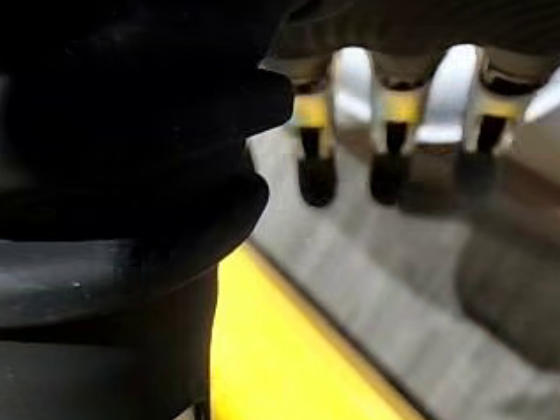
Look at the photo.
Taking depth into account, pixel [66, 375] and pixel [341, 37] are 0.074 meters apart.
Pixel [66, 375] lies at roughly 0.069 meters from the camera.
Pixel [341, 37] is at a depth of 0.103 meters.
